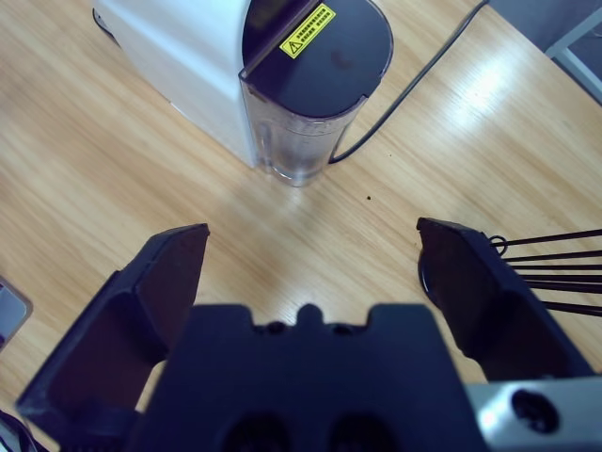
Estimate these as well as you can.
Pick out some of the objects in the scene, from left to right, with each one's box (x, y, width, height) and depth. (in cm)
- gray smartphone: [0, 278, 32, 72], 28.5 cm
- white paper shredder machine: [94, 0, 299, 186], 17.6 cm
- black cable: [328, 0, 162, 164], 34.7 cm

